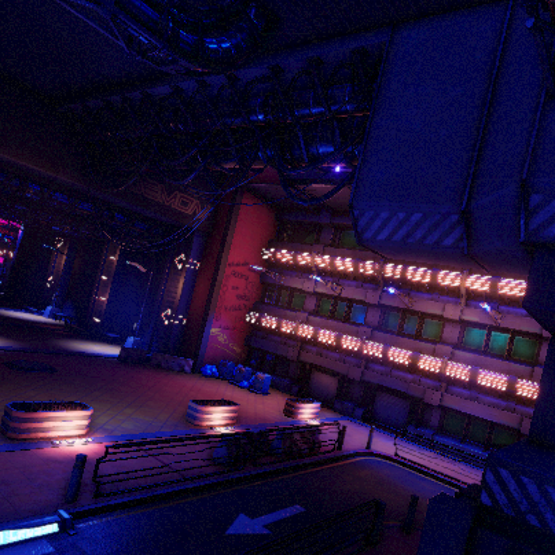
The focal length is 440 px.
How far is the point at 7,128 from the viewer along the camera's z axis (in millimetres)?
22573

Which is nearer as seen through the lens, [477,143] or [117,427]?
[477,143]

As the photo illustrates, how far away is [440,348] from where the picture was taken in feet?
73.7

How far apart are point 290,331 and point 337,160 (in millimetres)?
16229

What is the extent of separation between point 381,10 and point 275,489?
43.9 feet

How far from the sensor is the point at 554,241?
6.88 metres

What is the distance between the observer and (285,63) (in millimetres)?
13532

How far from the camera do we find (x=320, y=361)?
90.3 feet

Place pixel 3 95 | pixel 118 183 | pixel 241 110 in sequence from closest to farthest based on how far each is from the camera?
pixel 241 110 < pixel 3 95 < pixel 118 183

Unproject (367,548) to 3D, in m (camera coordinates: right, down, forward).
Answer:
(2.24, 6.73, 10.15)

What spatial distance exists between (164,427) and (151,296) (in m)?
18.5

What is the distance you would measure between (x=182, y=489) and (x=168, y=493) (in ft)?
1.38

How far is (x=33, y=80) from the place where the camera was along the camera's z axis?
22.0 metres

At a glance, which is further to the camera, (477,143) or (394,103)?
(394,103)

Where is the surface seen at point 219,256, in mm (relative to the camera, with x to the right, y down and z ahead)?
(-3621, -1266, 29842)

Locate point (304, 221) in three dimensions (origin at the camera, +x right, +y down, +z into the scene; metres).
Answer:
(2.07, -3.78, 31.26)

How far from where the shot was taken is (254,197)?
1231 inches

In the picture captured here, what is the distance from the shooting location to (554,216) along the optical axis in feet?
21.9

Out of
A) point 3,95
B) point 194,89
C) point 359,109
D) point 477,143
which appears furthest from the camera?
point 3,95

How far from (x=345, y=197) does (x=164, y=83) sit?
12.1 m

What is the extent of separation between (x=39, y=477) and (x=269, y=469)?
6.59 meters

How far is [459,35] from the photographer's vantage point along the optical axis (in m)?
9.77

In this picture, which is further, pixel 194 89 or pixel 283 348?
pixel 283 348
